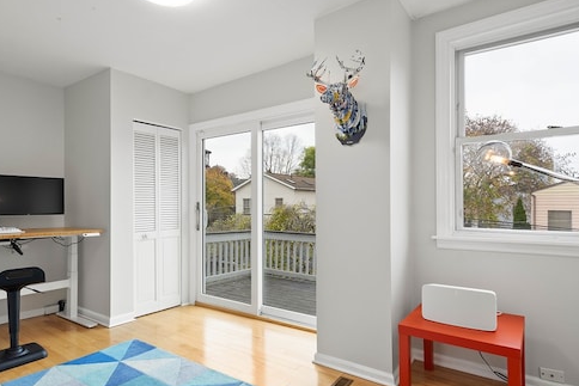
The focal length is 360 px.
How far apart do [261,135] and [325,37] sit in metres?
1.41

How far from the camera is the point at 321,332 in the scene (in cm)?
265

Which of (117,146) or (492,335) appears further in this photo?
(117,146)

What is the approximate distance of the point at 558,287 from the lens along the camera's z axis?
229cm

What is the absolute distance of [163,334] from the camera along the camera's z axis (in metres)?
3.23

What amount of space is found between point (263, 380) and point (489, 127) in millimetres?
2373

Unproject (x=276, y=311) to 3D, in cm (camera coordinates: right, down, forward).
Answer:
(-14, 125, 368)

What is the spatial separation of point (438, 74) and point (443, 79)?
52 mm

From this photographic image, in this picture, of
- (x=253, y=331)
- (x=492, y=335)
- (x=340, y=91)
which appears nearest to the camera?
(x=492, y=335)

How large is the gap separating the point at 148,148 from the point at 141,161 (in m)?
0.18

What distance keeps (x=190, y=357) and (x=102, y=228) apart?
167 centimetres

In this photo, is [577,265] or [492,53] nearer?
[577,265]

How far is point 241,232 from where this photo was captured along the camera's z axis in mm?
4005

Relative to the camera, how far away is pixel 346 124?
8.09 ft

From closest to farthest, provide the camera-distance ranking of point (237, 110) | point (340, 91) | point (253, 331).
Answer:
point (340, 91) < point (253, 331) < point (237, 110)

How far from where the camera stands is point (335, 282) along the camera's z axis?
2.60m

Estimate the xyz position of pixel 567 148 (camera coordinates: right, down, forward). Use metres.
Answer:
(1.75, -0.27, 2.37)

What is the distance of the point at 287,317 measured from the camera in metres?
3.59

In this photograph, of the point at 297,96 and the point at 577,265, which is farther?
the point at 297,96

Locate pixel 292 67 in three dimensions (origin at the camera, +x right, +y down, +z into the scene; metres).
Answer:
(0.02, -1.22, 3.56)

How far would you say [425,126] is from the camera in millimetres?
2764

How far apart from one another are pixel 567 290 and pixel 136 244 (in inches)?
146

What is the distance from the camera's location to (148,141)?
398cm
